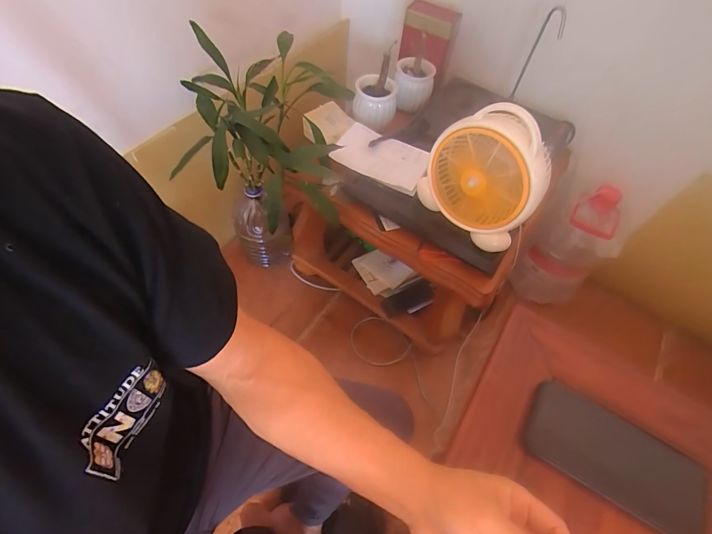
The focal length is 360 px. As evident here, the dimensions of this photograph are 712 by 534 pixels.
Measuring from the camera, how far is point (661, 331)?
49.23 inches

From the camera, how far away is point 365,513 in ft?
2.822

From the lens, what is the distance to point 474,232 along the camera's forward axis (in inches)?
27.67

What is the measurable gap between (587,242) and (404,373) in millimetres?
630

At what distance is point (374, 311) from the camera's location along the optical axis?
1113mm

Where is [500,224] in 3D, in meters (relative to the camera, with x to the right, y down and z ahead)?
(0.263, -0.078, 0.655)

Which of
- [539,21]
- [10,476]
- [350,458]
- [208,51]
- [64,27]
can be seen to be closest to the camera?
[10,476]

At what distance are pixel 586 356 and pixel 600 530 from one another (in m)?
0.168

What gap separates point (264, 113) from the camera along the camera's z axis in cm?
69.5

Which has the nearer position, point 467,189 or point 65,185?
point 65,185

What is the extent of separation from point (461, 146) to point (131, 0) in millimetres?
651

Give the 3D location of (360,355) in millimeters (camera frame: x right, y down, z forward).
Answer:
(13, 274, 1110)

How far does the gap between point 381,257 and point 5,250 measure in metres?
0.959

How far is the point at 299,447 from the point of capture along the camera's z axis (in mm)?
328

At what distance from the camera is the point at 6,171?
169mm

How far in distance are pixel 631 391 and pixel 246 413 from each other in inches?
16.16

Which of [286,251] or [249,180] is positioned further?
[286,251]

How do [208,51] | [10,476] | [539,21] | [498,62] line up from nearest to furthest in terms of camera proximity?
[10,476]
[208,51]
[539,21]
[498,62]

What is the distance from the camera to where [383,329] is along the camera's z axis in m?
1.110

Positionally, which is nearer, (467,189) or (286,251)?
(467,189)

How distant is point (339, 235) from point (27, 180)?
3.335 ft

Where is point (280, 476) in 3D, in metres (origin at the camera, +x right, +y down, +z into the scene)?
(-0.116, 0.323, 0.552)

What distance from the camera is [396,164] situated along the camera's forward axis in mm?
831
